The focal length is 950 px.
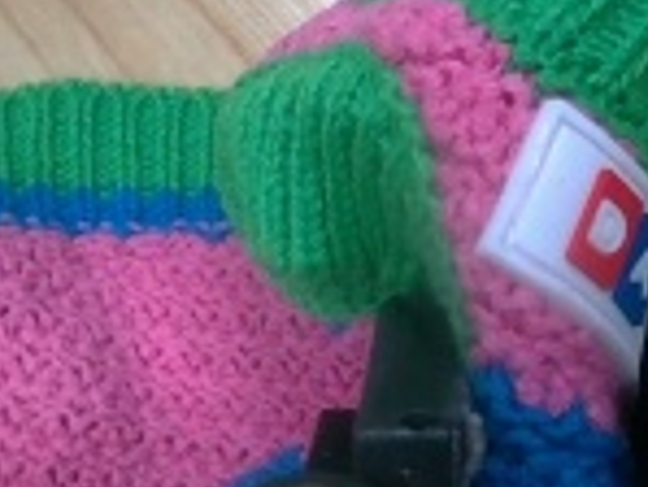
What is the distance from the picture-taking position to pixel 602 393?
0.084 meters

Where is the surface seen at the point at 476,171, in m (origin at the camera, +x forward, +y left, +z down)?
(0.088, -0.014, -0.007)

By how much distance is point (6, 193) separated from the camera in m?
0.121

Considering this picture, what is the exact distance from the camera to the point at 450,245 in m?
0.088

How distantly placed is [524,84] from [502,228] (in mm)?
15

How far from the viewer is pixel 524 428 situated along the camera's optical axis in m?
0.082

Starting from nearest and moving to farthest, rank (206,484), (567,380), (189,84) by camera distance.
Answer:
1. (567,380)
2. (206,484)
3. (189,84)

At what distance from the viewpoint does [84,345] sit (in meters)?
0.111

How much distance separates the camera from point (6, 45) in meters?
0.152

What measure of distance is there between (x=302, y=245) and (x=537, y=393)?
0.111 feet

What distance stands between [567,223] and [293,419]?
0.041 metres

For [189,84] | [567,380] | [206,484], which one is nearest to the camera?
[567,380]

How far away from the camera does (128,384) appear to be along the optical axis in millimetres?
110

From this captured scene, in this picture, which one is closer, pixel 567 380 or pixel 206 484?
pixel 567 380

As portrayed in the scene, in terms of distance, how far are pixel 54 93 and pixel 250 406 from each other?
5.0 cm

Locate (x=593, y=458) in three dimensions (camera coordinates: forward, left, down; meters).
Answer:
(0.082, -0.024, 0.019)

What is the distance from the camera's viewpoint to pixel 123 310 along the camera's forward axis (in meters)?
0.115

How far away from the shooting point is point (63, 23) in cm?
15.3

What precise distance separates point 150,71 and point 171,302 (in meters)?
0.047

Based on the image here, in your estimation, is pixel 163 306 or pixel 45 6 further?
pixel 45 6

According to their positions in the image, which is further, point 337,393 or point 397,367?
point 337,393

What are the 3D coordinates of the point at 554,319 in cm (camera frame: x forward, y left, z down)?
(8.4, -2.1, 0.7)

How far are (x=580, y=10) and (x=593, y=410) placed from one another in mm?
41
